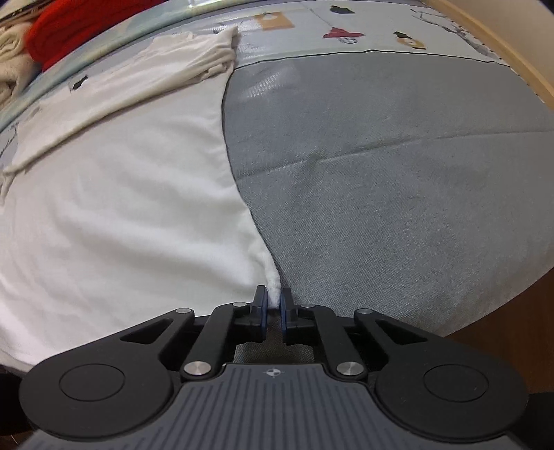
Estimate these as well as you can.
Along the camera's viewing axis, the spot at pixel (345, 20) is 37.4cm out.
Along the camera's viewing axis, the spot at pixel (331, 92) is 27.0cm out.
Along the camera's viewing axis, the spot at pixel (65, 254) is 21.2cm out.
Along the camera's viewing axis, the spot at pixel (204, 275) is 18.8cm out.
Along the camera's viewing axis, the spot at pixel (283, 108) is 26.2cm out.
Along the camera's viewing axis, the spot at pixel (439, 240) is 18.5cm out.
